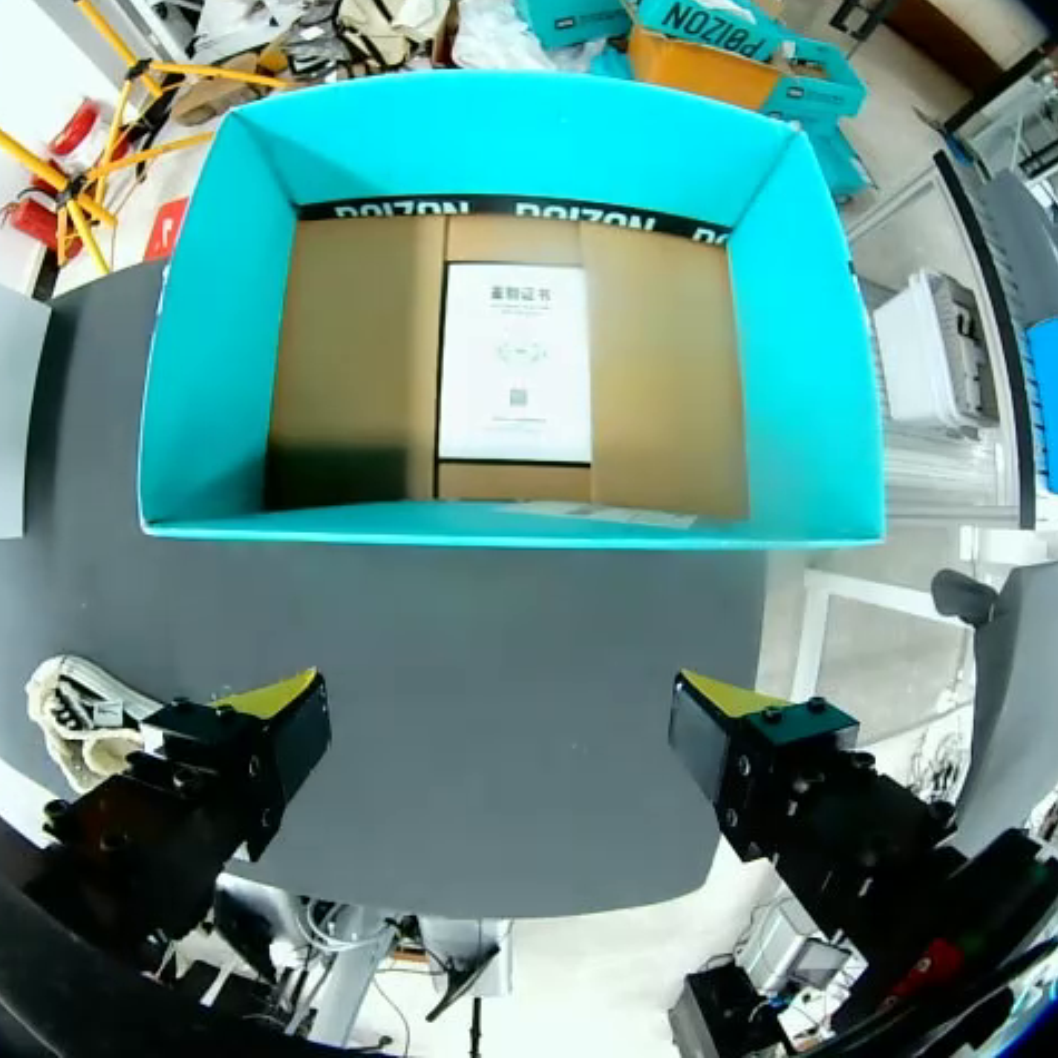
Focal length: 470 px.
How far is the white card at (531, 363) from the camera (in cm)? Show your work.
True span ~ 11.3 cm
Edges: (442, 363), (589, 363)
Apparent span = 589 - 442 = 147 px
Depth = focal length * true span / apparent span = 470 * 11.3 / 147 = 36.1 cm
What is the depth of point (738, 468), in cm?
34.7
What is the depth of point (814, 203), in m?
0.208
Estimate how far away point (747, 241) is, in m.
0.303
